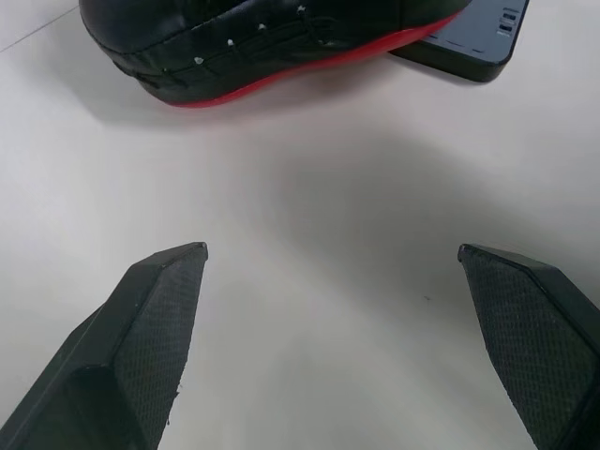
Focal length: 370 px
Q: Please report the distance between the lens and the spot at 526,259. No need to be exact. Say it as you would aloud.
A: three inches
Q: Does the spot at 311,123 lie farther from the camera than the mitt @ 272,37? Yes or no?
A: yes
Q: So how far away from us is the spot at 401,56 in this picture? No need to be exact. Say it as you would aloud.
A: nine inches
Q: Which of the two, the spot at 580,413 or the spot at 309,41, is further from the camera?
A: the spot at 309,41
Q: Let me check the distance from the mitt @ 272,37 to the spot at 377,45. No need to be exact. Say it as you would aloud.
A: two inches
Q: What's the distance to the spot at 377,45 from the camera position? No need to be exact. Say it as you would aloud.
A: seven inches
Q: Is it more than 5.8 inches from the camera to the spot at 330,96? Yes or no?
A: yes
